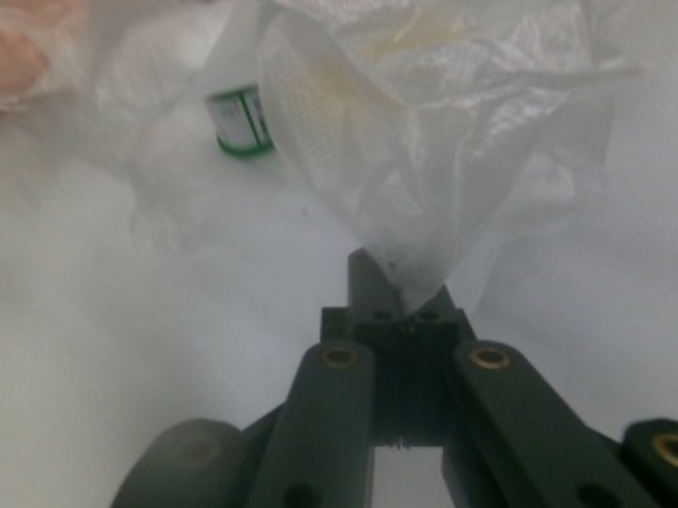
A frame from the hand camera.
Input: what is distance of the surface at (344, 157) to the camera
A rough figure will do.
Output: 15 cm.
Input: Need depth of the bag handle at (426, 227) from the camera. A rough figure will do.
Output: 13 cm.
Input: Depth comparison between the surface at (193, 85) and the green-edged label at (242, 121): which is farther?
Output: The surface at (193, 85).
